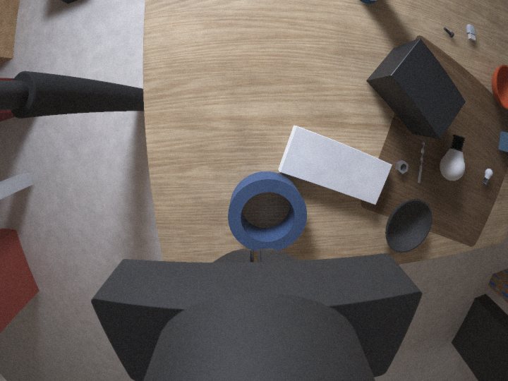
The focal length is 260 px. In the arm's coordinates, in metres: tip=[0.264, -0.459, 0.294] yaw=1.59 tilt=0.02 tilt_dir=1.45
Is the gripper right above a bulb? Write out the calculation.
Bulb: at (454, 160)
Where the gripper would land: (251, 169)
Error right in the picture ≈ 0.344 m
Error up in the picture ≈ 0.022 m
Picture right, in the arm's axes = (cos(yaw), sin(yaw)) = (cos(1.59), sin(1.59)) = (-0.019, 1.000)
Picture up, in the arm's axes = (-sin(yaw), cos(yaw)) = (-1.000, -0.019)
Move = error right · picture right + error up · picture up = 0.344 · (-0.019, 1.000) + 0.022 · (-1.000, -0.019) = (-0.029, 0.344) m
Goal = tip + move = (0.264, -0.459) + (-0.029, 0.344) = (0.235, -0.115) m
Length of the move = √((-0.029)² + 0.344²) = 0.345 m
Lined up (within 0.02 m)? 0.345 ≥ 0.02, so no
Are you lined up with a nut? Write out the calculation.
Nut: at (405, 167)
Where the gripper would land: (251, 169)
Error right in the picture ≈ 0.259 m
Error up in the picture ≈ 0.001 m
Picture right, in the arm's axes = (cos(yaw), sin(yaw)) = (cos(1.59), sin(1.59)) = (-0.019, 1.000)
Picture up, in the arm's axes = (-sin(yaw), cos(yaw)) = (-1.000, -0.019)
Move = error right · picture right + error up · picture up = 0.259 · (-0.019, 1.000) + 0.001 · (-1.000, -0.019) = (-0.006, 0.259) m
Goal = tip + move = (0.264, -0.459) + (-0.006, 0.259) = (0.258, -0.200) m
Length of the move = √((-0.006)² + 0.259²) = 0.259 m
Lined up (within 0.02 m)? 0.259 ≥ 0.02, so no
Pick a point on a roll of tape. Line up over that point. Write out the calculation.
Roll of tape: at (273, 233)
Where the gripper would land: (251, 169)
Error right in the picture ≈ 0.031 m
Error up in the picture ≈ -0.097 m
Picture right, in the arm's axes = (cos(yaw), sin(yaw)) = (cos(1.59), sin(1.59)) = (-0.019, 1.000)
Picture up, in the arm's axes = (-sin(yaw), cos(yaw)) = (-1.000, -0.019)
Move = error right · picture right + error up · picture up = 0.031 · (-0.019, 1.000) + (-0.097) · (-1.000, -0.019) = (0.096, 0.033) m
Goal = tip + move = (0.264, -0.459) + (0.096, 0.033) = (0.360, -0.426) m
Length of the move = √(0.096² + 0.033²) = 0.102 m
Lined up before moving (within 0.02 m)? 0.102 ≥ 0.02, so no
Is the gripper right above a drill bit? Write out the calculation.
Drill bit: at (420, 165)
Where the gripper would land: (251, 169)
Error right in the picture ≈ 0.295 m
Error up in the picture ≈ 0.005 m
Picture right, in the arm's axes = (cos(yaw), sin(yaw)) = (cos(1.59), sin(1.59)) = (-0.019, 1.000)
Picture up, in the arm's axes = (-sin(yaw), cos(yaw)) = (-1.000, -0.019)
Move = error right · picture right + error up · picture up = 0.295 · (-0.019, 1.000) + 0.005 · (-1.000, -0.019) = (-0.011, 0.295) m
Goal = tip + move = (0.264, -0.459) + (-0.011, 0.295) = (0.253, -0.164) m
Length of the move = √((-0.011)² + 0.295²) = 0.295 m
Lined up (within 0.02 m)? 0.295 ≥ 0.02, so no
